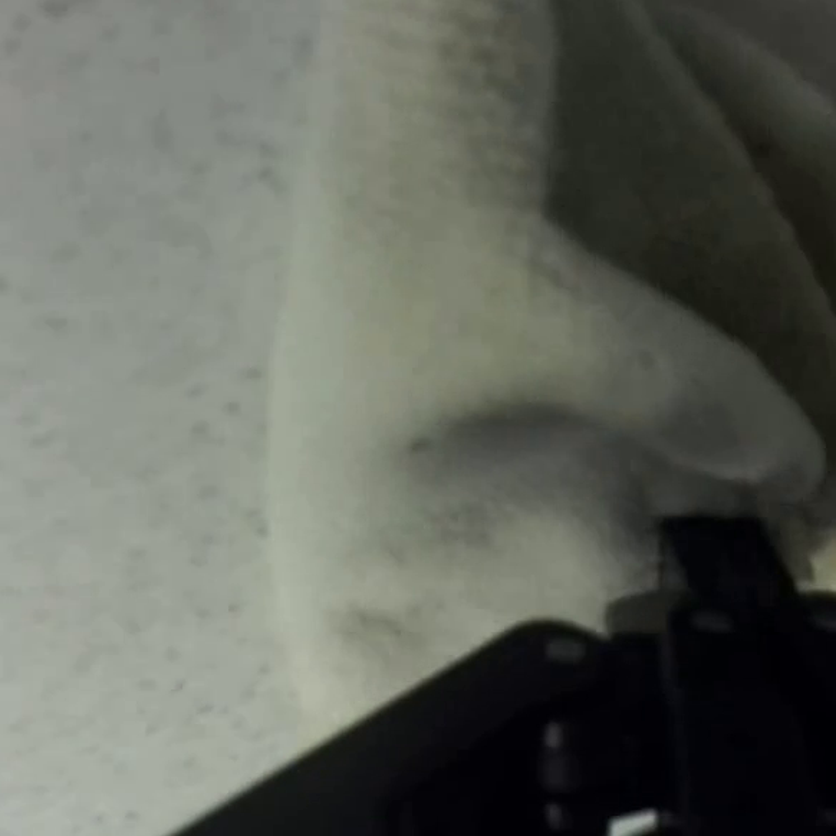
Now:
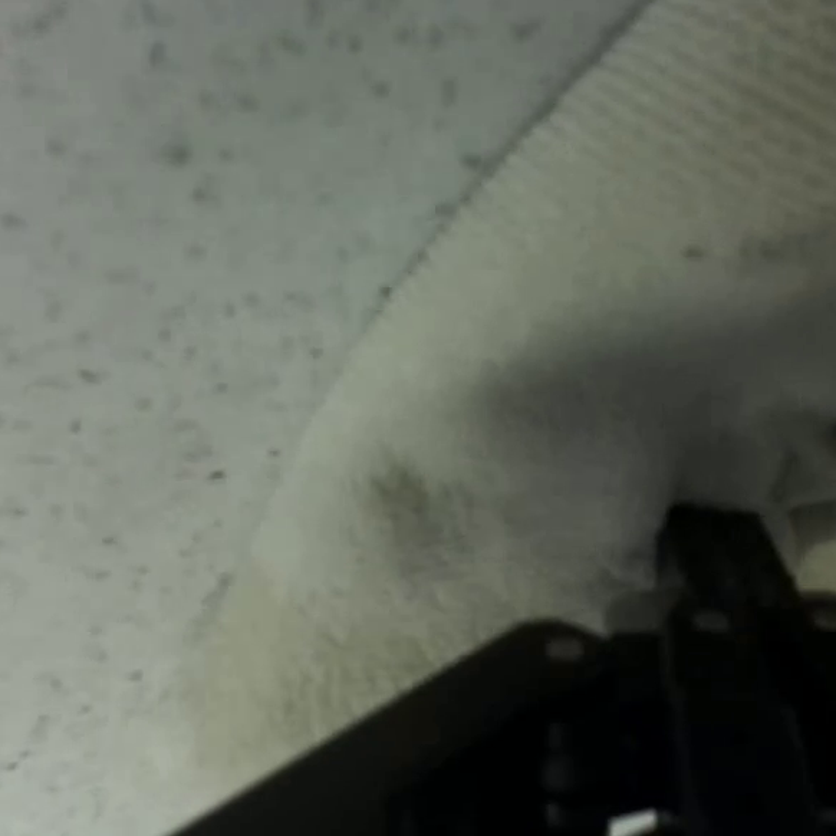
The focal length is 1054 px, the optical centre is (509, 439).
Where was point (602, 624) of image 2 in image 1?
moved
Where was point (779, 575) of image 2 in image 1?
on the gripper
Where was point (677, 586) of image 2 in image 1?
on the gripper
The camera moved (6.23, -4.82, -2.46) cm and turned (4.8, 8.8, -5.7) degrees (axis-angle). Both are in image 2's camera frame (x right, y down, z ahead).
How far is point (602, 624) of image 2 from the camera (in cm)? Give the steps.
Match in image 1: it moved, so can't triangulate
Estimated depth ≈ 16.6 cm
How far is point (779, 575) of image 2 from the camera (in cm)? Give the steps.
Match in image 1: it moves with the camera, so can't triangulate
Estimated depth ≈ 14.2 cm
